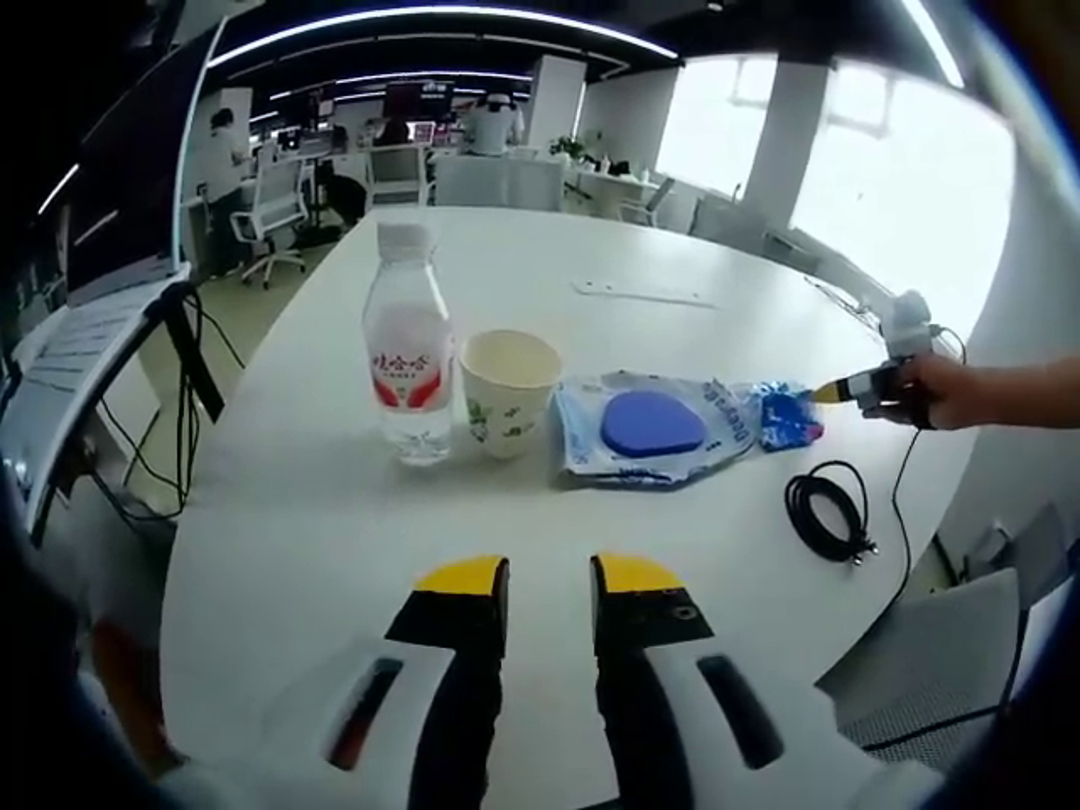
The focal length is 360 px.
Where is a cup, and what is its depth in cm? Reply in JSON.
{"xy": [512, 390], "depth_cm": 22.3}
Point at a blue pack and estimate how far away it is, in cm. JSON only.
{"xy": [782, 410], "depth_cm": 36.3}
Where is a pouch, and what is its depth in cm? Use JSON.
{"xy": [648, 427], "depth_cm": 31.6}
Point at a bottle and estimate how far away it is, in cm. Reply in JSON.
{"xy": [405, 346], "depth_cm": 18.5}
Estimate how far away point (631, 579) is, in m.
0.095
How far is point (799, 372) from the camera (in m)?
0.497
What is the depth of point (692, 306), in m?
0.599
